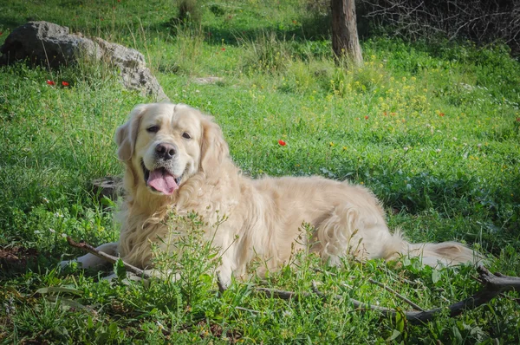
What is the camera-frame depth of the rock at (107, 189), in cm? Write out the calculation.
Opposite edges: (92, 187), (123, 188)
Real size parallel to the image plane ≈ 28.8 cm
Size in the image = √((123 − 92)² + (188 − 187)²) = 31 px
Focal length ≈ 500 px
Depth = focal length × real size / size in the image = 500 × 28.8 / 31 = 464.5 cm
